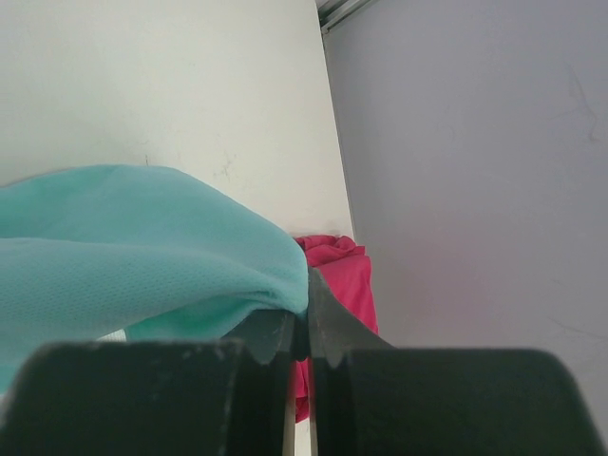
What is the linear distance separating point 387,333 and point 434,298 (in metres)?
0.11

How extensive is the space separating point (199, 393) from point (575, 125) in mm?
462

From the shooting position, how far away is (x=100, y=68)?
349mm

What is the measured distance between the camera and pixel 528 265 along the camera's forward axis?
16.76 inches

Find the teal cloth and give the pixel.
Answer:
(133, 247)

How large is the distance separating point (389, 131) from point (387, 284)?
233 millimetres

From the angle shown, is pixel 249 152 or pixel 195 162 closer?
pixel 195 162

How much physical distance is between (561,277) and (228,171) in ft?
1.28

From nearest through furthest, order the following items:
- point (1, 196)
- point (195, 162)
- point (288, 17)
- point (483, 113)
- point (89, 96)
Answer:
point (1, 196) < point (89, 96) < point (195, 162) < point (483, 113) < point (288, 17)

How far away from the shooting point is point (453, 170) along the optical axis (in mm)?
478

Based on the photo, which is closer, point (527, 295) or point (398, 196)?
point (527, 295)

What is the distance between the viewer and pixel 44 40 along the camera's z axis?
0.32 meters

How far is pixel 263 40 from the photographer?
48.1 centimetres

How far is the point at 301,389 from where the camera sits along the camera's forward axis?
0.42m

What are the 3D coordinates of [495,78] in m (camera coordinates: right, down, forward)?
(0.220, -0.179, 0.425)

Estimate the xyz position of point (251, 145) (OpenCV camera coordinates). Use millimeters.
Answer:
(-66, -107, 454)

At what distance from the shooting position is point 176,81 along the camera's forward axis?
398 millimetres

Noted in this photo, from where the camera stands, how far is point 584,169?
1.224 ft
